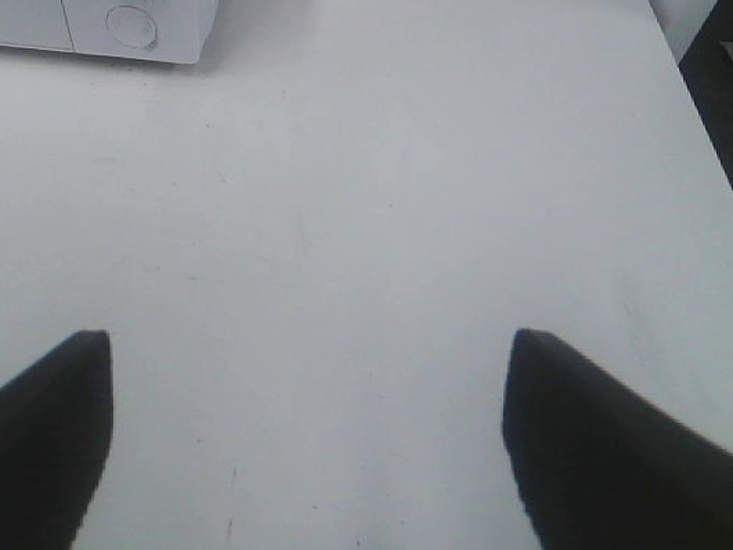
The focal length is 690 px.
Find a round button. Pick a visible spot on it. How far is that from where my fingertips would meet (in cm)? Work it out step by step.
Where the fingertips would meet: at (313, 379), depth: about 12.0 cm
Round button: at (133, 26), depth: about 49.4 cm
Forward = object depth - fingertip depth = 49.4 - 12.0 = 37.4 cm
Right of the fingertips: about -12.8 cm
Down from the fingertips: about -15.5 cm
Distance = sqrt(forward^2 + right^2 + down^2) = sqrt(37.4^2 + (-12.8)^2 + (-15.5)^2) = 42.5 cm
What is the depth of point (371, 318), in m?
0.408
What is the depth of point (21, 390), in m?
0.093
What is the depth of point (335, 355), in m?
0.391
